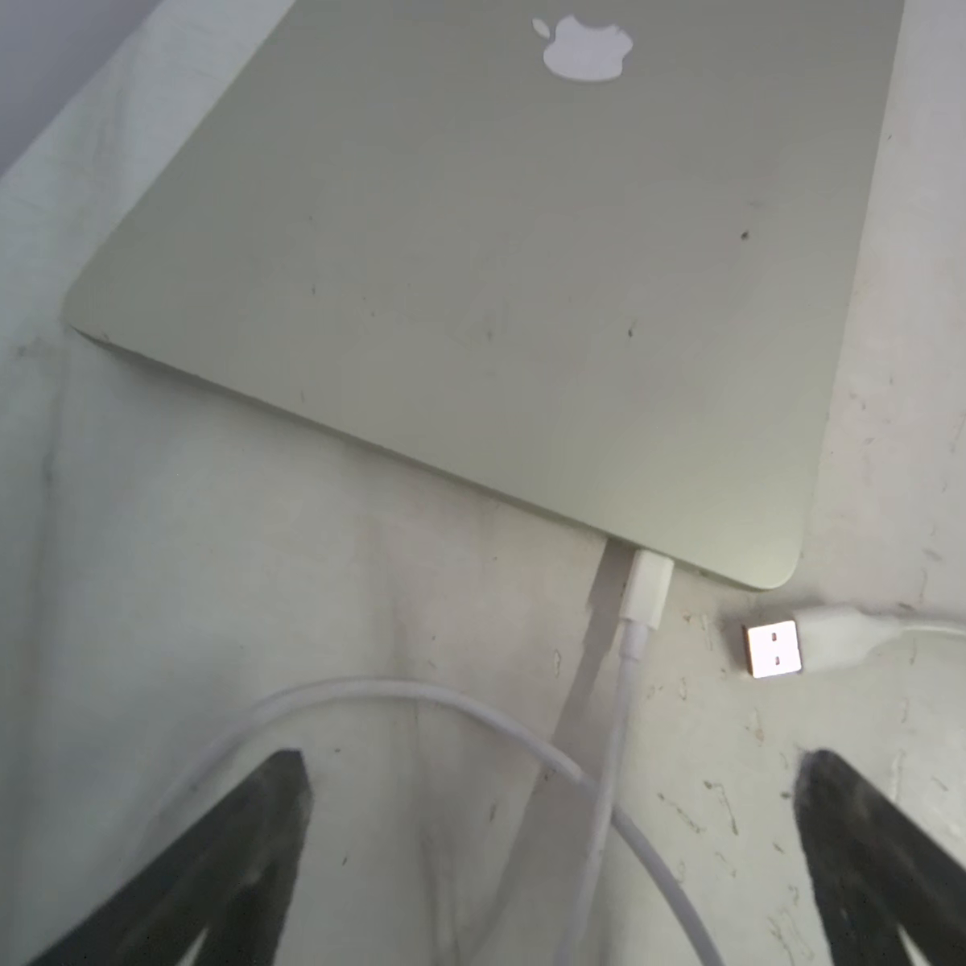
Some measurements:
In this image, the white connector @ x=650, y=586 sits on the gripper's right.
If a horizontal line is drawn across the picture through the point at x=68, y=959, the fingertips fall above it.
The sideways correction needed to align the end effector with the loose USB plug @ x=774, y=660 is 5.4 centimetres right.
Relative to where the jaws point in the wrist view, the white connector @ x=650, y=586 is 0.2 centimetres up.
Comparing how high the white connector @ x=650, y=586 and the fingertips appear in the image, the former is higher.
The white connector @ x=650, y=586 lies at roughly 14.0 centimetres from the camera.
